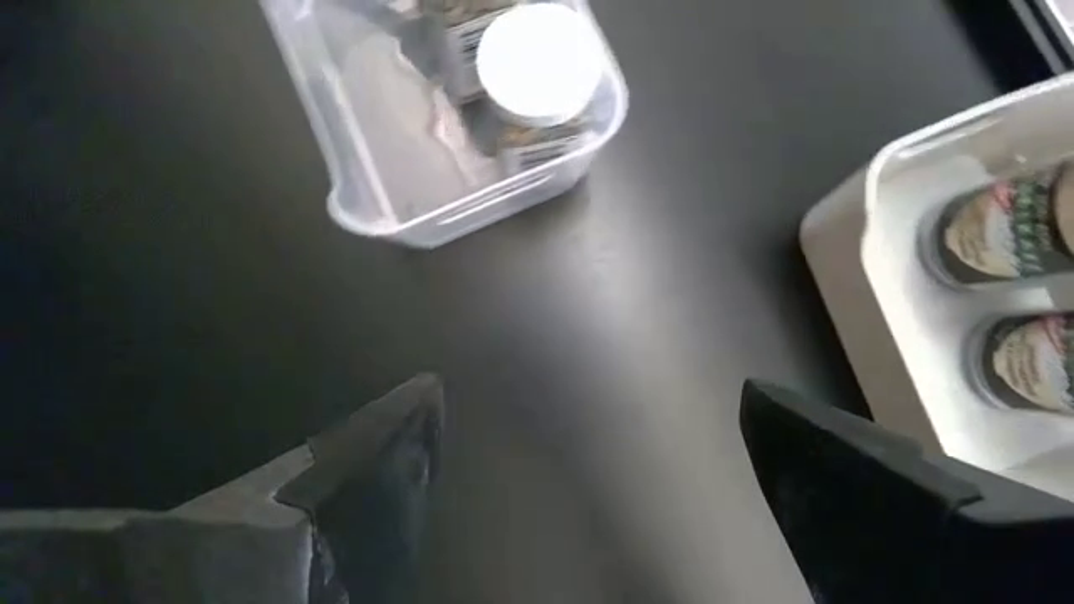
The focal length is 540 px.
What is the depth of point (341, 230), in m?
0.313
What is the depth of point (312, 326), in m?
0.308
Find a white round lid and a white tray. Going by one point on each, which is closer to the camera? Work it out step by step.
White round lid: pixel (539, 49), depth ≈ 20.5 cm
White tray: pixel (912, 388), depth ≈ 25.2 cm
Depths: 20.5 < 25.2
Closer to the camera: white round lid
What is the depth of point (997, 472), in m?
0.302
